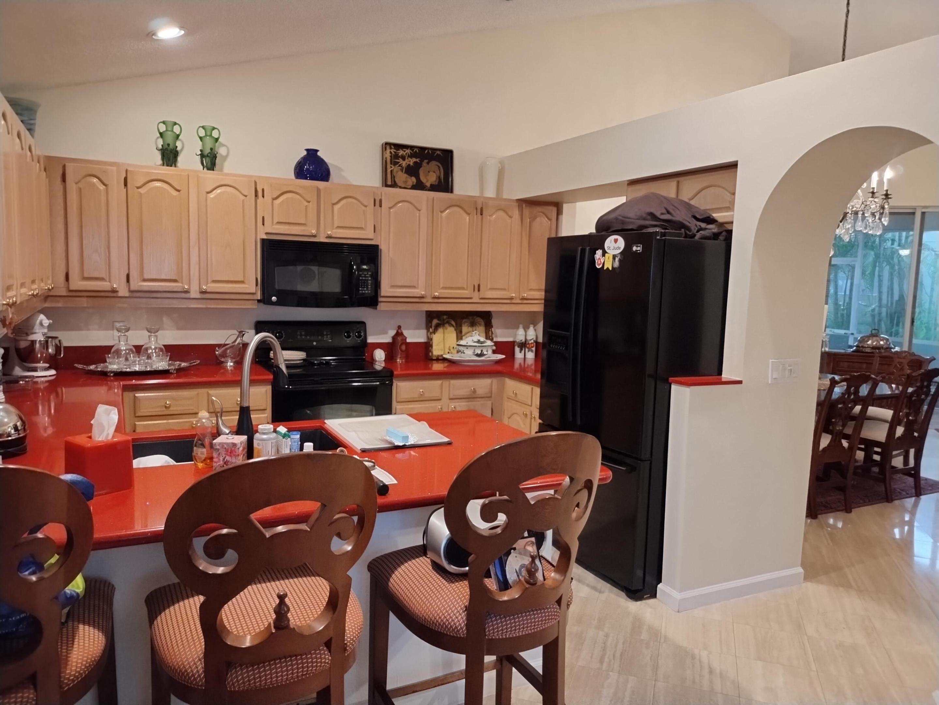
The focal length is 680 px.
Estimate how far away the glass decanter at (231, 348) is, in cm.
436.1
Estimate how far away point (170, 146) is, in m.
3.981
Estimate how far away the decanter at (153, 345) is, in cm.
418.7
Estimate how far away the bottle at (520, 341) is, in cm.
545.3
